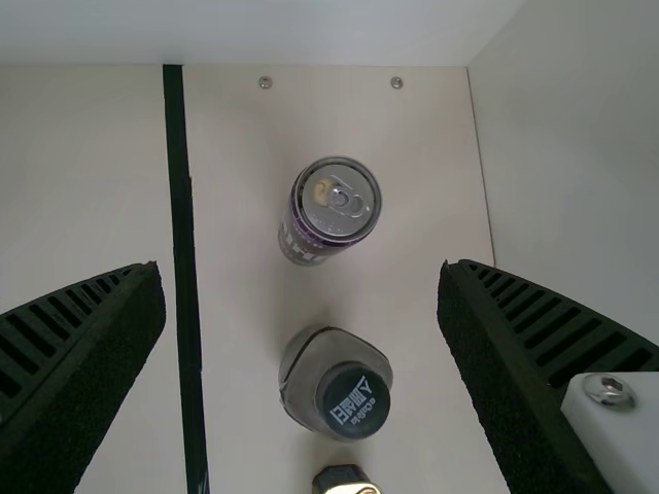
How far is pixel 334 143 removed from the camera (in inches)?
16.17

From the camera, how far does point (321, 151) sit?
407 mm

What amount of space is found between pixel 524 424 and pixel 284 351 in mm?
325

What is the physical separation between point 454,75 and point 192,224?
1.060 ft

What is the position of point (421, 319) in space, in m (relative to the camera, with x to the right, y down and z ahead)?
(0.091, 0.073, 0.403)

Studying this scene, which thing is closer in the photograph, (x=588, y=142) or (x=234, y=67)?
(x=588, y=142)

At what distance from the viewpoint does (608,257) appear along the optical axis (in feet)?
0.960

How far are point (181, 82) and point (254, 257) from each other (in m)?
0.186

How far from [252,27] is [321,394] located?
1.026 feet

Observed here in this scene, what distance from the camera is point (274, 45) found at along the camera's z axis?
383mm

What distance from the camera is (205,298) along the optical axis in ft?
1.211

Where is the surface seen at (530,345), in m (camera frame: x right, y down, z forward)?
(0.040, 0.020, 0.079)

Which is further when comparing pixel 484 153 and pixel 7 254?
pixel 484 153

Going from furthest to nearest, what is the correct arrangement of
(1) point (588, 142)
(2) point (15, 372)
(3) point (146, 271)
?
(1) point (588, 142) → (3) point (146, 271) → (2) point (15, 372)

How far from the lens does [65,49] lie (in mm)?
356

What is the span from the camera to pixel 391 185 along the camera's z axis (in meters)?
0.416

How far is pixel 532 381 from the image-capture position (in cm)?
6.9

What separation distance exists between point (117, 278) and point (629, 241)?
0.311 m

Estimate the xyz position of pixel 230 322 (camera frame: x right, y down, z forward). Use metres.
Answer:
(-0.092, 0.070, 0.370)

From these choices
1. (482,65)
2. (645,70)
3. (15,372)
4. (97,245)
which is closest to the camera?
(15,372)

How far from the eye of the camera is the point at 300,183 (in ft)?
0.807

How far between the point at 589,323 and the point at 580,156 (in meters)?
0.284
